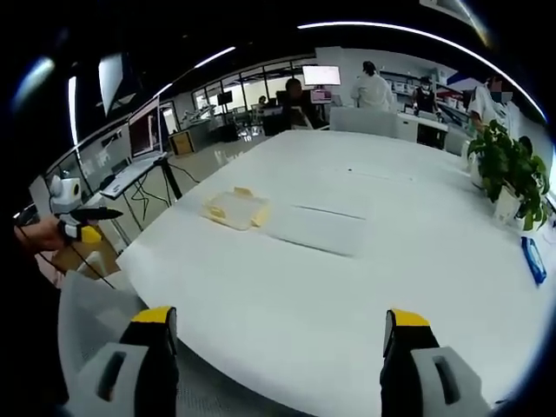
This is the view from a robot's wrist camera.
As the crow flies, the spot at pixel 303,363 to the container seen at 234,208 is 36.3 centimeters.
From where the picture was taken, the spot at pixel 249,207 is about 43.2 centimeters away.
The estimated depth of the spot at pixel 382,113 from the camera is 81.7 centimeters.
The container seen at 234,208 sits 43.7 centimeters from the camera.
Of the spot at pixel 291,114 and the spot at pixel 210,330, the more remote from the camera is the spot at pixel 291,114.
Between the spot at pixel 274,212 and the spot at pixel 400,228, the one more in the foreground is the spot at pixel 400,228.
